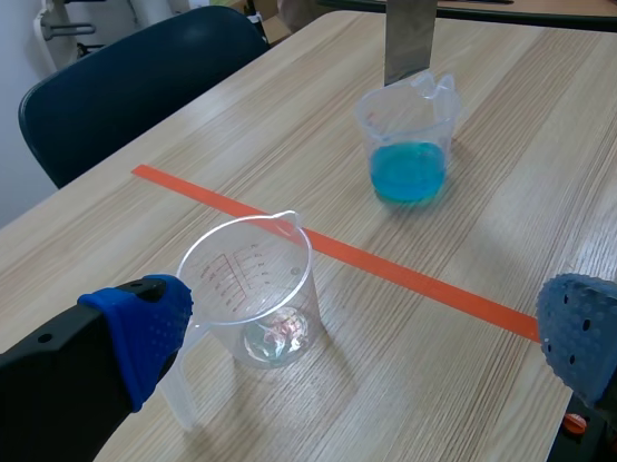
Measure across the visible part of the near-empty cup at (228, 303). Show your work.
Physical size ≈ 10.8 cm
Edge pixels: (192, 246), (269, 367)
Size in pixels = √((269 - 192)² + (367 - 246)²) = 143 px
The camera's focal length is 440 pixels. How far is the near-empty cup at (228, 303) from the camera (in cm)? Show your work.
Distance from the camera = focal length · physical size / size in pixels = 440 · 10.8 / 143 = 33.2 cm
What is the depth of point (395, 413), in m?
0.300
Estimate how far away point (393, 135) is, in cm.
37.3
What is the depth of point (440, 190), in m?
0.442
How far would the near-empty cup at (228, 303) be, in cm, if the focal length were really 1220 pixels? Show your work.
Distance from the camera = focal length · physical size / size in pixels = 1220 · 10.8 / 143 = 92.1 cm
